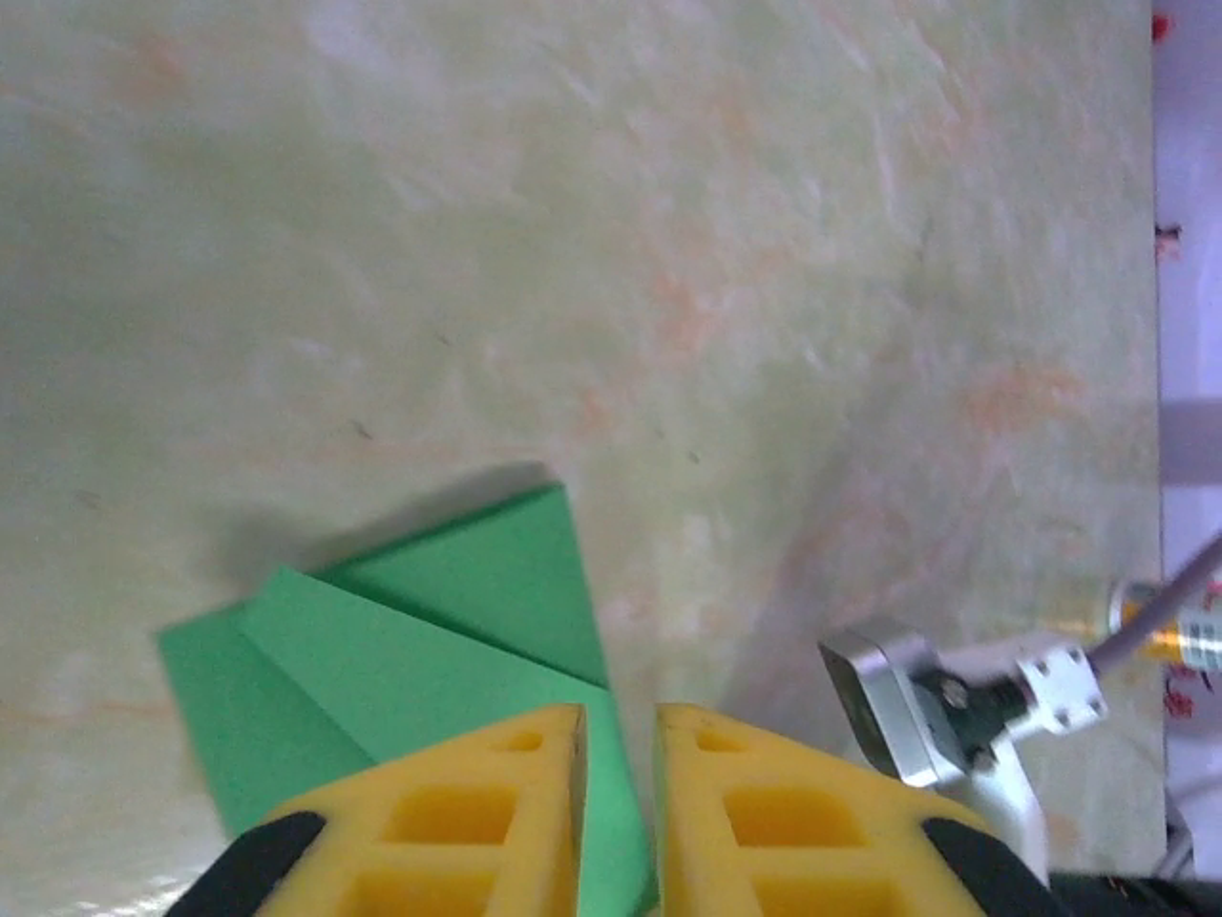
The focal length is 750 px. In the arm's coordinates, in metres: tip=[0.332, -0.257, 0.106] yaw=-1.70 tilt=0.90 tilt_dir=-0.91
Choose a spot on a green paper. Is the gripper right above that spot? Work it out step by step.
Green paper: at (405, 682)
Where the gripper would land: (359, 620)
Gap right in the picture ≈ 0.011 m
Gap up in the picture ≈ -0.015 m
Picture right, in the arm's axes = (cos(yaw), sin(yaw)) = (cos(-1.70), sin(-1.70)) = (-0.129, -0.992)
Picture up, in the arm's axes = (-sin(yaw), cos(yaw)) = (0.992, -0.129)
Move = gap right · picture right + gap up · picture up = 0.011 · (-0.129, -0.992) + (-0.015) · (0.992, -0.129) = (-0.016, -0.009) m
Goal = tip + move = (0.332, -0.257) + (-0.016, -0.009) = (0.316, -0.266) m
Distance to move = √((-0.016)² + (-0.009)²) = 0.018 m
Lined up (within 0.02 m)? 0.018 < 0.02, so yes
